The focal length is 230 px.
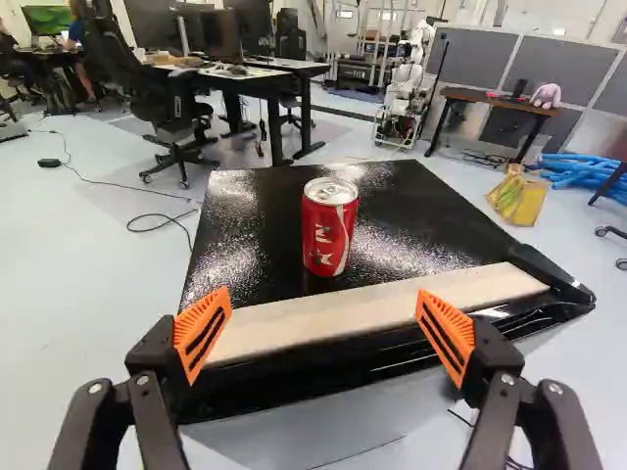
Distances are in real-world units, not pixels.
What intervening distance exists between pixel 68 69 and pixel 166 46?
9.533ft

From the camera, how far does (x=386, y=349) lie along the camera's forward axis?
0.231 metres

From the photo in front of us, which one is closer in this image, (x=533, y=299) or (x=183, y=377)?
(x=183, y=377)

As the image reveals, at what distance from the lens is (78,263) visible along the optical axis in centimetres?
125.8

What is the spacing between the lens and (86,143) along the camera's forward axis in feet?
8.168

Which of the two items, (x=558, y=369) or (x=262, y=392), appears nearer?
(x=262, y=392)

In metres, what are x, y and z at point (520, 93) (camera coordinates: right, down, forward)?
(2.100, -1.596, 2.426)

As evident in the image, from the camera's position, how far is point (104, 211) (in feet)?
5.316

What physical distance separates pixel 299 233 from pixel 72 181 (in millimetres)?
2626

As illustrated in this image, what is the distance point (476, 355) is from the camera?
113 mm

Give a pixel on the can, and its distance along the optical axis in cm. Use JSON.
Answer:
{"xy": [330, 228], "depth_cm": 24.1}

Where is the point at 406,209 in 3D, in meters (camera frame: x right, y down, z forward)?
(0.144, -0.060, 0.405)

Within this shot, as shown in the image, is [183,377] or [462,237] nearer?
[183,377]

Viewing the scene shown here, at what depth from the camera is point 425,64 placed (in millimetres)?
2598

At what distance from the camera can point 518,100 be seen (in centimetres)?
232.6

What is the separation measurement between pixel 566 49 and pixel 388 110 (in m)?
1.748

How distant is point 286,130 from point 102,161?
1.991m

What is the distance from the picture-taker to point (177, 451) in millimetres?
79
